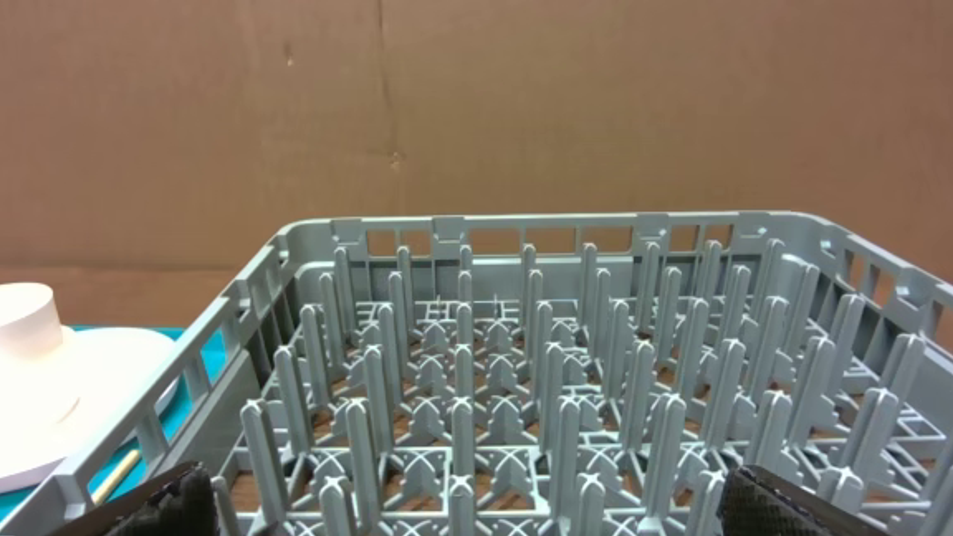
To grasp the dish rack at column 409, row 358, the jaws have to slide left.
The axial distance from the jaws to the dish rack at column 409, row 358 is 12.2 inches.
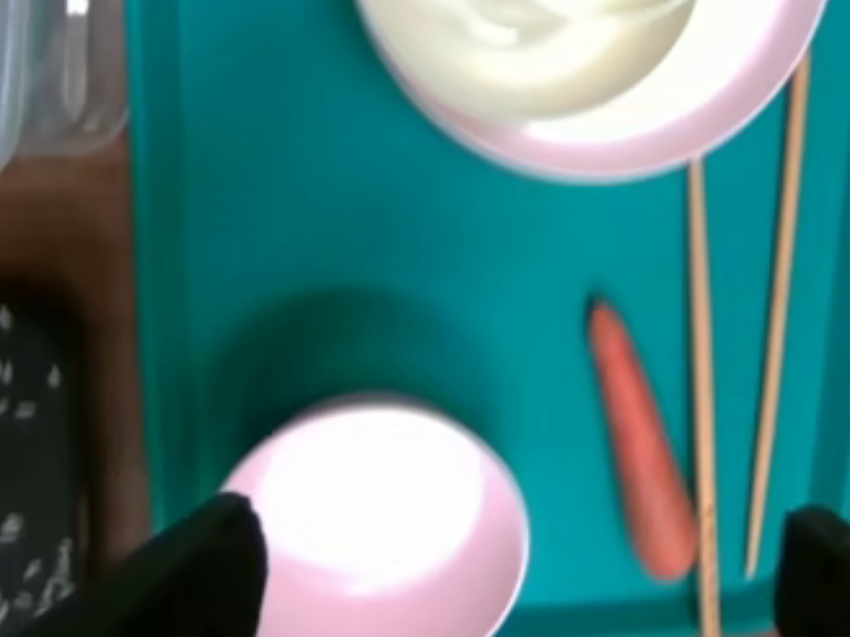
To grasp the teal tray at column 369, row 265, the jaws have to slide left.
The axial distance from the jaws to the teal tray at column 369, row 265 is 8.9 inches.
